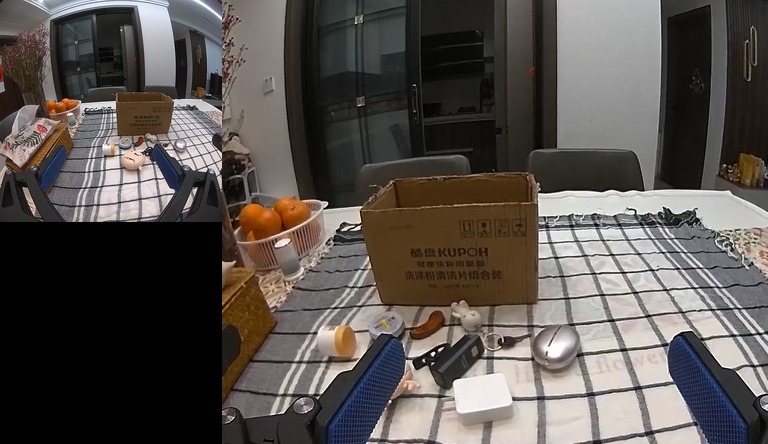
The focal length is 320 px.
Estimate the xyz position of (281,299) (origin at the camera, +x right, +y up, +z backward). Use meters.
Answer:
(-0.394, -0.130, -0.478)

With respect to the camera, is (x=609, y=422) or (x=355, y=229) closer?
(x=609, y=422)

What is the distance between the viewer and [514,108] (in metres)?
1.827

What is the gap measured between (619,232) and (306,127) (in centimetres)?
189.8

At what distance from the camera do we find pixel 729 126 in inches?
88.80

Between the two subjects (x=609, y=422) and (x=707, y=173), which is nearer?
(x=609, y=422)

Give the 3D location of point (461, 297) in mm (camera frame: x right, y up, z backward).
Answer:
(-47, -103, -435)

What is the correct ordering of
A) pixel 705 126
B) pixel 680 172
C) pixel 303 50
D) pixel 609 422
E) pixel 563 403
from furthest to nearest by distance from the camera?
pixel 680 172 → pixel 705 126 → pixel 303 50 → pixel 563 403 → pixel 609 422

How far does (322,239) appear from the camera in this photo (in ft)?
2.271

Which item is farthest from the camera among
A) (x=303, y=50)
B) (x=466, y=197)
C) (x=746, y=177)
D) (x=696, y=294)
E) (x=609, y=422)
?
(x=746, y=177)

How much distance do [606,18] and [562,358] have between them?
1714 millimetres

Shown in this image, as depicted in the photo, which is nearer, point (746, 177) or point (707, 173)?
point (746, 177)

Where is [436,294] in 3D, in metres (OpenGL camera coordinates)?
(-0.083, -0.100, -0.436)

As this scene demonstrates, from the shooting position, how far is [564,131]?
1.638m

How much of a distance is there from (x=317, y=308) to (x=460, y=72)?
3.608 m

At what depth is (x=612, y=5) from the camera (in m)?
1.361

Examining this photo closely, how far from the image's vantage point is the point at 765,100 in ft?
6.860

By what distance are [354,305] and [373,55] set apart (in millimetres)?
1622

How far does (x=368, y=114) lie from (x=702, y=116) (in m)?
3.006

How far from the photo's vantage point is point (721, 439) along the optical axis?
0.053 metres

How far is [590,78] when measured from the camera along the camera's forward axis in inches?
60.02

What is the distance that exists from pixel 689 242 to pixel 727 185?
2.393 meters

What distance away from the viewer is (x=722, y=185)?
236.2 centimetres
